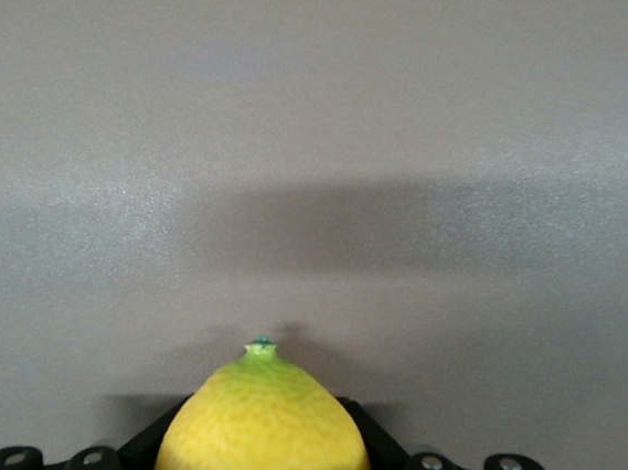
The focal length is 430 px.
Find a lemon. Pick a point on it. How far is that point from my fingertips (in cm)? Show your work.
Where the fingertips would meet: pixel (272, 424), depth ≈ 16.4 cm
Lemon: pixel (263, 446), depth ≈ 10.3 cm
Forward = object depth - fingertip depth = 10.3 - 16.4 = -6.1 cm
Right of the fingertips ≈ 0.2 cm
Down from the fingertips ≈ -1.8 cm
Distance = √(forward² + right² + down²) = √((-6.1)² + 0.2² + (-1.8)²) = 6.4 cm
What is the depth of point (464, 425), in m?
0.149
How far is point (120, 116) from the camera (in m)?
0.137
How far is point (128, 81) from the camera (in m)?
0.136
